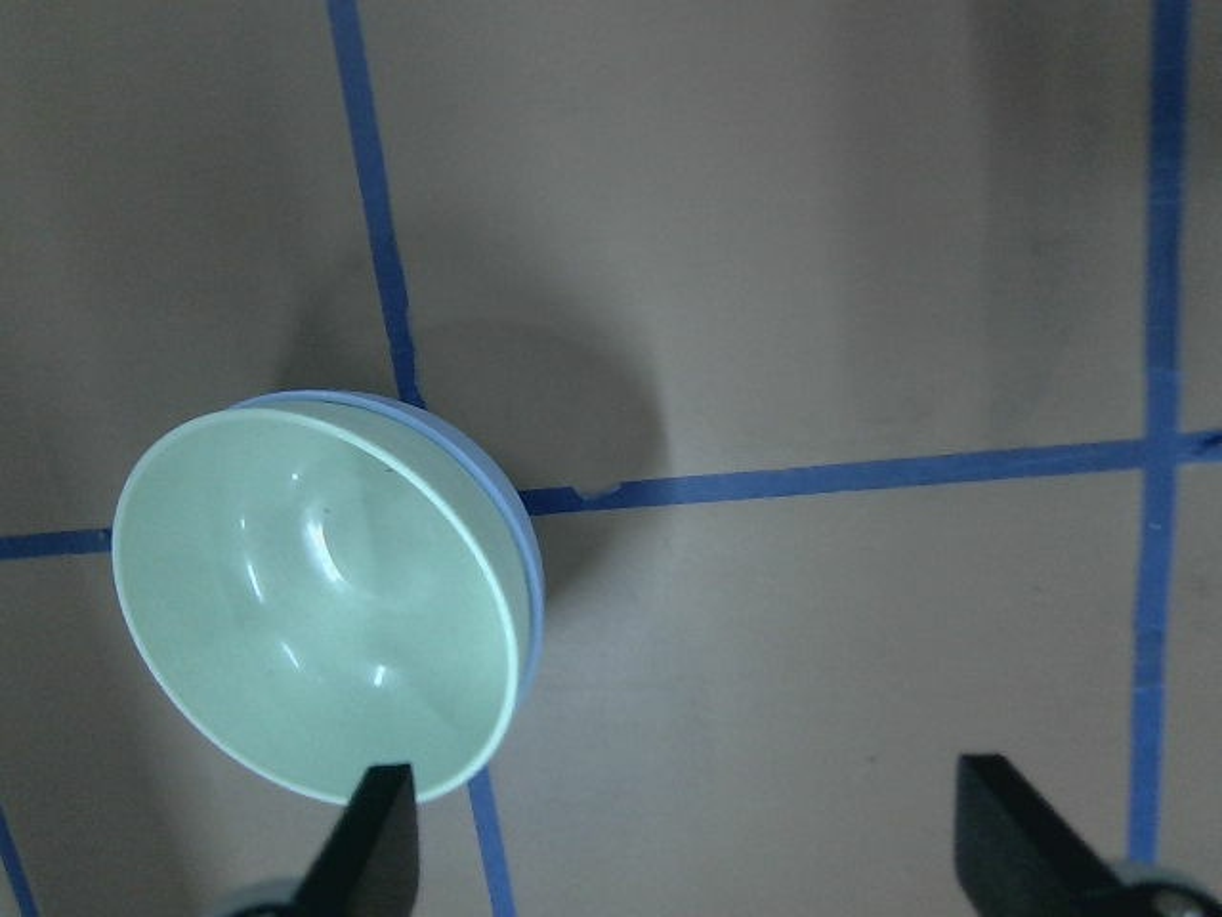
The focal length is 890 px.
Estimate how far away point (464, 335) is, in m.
0.302
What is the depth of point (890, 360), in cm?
28.1
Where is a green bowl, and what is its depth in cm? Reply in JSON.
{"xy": [319, 581], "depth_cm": 31.4}
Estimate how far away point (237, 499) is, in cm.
28.9
